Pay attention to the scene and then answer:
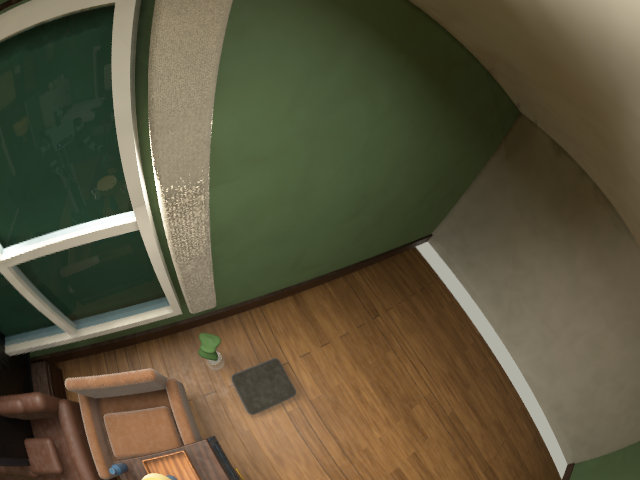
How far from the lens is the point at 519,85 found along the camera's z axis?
1099mm

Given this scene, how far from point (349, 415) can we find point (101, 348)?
252.6 cm

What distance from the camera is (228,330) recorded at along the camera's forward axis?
2.252 metres

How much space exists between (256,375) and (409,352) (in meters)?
1.845

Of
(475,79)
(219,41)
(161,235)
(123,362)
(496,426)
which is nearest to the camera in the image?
(219,41)

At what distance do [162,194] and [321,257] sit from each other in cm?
182.0

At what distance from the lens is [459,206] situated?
3.591 meters

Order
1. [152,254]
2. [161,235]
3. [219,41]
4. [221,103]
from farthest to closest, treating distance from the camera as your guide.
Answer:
[161,235], [152,254], [221,103], [219,41]

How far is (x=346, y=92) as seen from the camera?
1097 mm

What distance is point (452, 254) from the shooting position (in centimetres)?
388.3

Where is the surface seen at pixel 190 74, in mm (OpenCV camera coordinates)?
(-374, -478, 527)

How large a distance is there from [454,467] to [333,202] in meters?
3.346

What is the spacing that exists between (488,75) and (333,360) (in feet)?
10.354

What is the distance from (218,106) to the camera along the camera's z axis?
84.2cm

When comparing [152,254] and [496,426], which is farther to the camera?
[496,426]

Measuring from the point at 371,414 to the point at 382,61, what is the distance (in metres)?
2.938

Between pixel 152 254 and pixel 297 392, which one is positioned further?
pixel 297 392

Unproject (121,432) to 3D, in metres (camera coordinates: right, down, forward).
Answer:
(-1.366, 1.325, 0.906)

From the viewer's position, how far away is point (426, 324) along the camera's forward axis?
3.032 meters

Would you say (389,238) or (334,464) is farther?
(389,238)

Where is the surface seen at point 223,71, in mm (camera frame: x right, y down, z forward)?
(-369, -644, 734)

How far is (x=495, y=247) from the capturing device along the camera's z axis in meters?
3.175

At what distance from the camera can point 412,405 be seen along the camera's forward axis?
2211 mm
